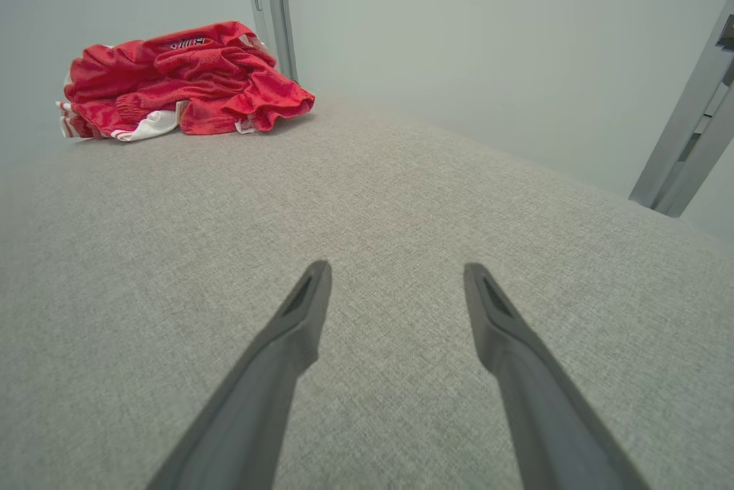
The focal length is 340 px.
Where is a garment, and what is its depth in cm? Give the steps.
Location: (181, 75)
Edges: (180, 31), (187, 134)
Span in pixels = √((187 - 180)² + (134 - 31)²) = 103 px
Actual span ≈ 10.9 cm
Distance from the camera = focal length · actual span / span in pixels = 340 · 10.9 / 103 = 36.0 cm
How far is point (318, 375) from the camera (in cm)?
15.2
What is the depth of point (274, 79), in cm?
37.1
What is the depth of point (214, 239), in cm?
22.8
